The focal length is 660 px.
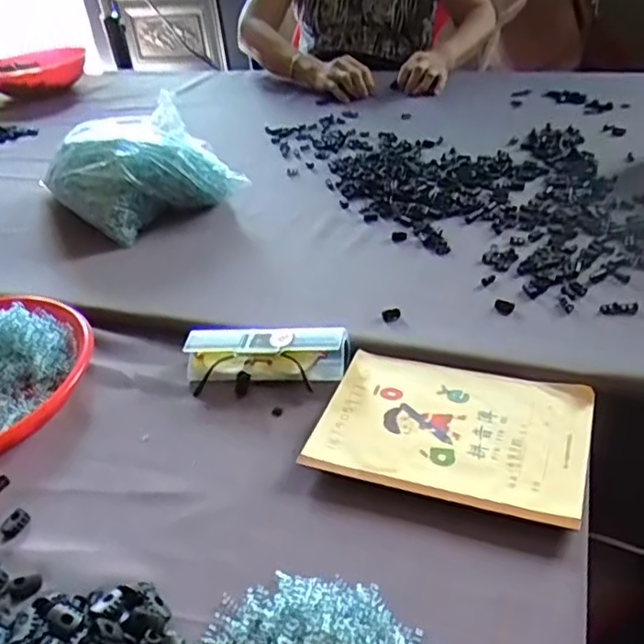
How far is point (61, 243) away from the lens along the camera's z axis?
2.908 feet

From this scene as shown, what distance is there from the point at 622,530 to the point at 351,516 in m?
0.398

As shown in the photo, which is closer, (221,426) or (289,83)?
(221,426)

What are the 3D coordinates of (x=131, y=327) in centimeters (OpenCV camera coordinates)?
(-20.5, 0.5, 71.1)

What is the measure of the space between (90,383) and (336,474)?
28.1 centimetres

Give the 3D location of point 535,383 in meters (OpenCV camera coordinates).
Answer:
(0.184, 0.053, 0.570)

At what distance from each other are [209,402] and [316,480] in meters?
0.151

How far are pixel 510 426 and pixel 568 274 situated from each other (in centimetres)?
22.6

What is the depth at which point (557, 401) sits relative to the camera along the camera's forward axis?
1.809 ft

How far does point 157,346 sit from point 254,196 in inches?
12.97

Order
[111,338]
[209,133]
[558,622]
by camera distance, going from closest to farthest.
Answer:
[558,622], [111,338], [209,133]

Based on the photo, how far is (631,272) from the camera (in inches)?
27.04

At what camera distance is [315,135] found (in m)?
1.141

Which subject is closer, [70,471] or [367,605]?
[367,605]

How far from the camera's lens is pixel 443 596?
44.0cm

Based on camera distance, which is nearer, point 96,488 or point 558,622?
point 558,622

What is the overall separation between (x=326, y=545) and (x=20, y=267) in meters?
0.616

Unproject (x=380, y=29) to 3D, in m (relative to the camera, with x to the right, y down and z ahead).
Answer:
(0.136, -0.681, 1.538)

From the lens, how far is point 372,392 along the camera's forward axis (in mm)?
580

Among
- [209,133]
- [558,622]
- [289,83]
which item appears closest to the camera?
[558,622]

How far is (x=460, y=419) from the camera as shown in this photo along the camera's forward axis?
544 millimetres

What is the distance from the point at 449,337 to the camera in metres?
0.641

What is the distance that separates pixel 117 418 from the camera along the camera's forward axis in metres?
0.607
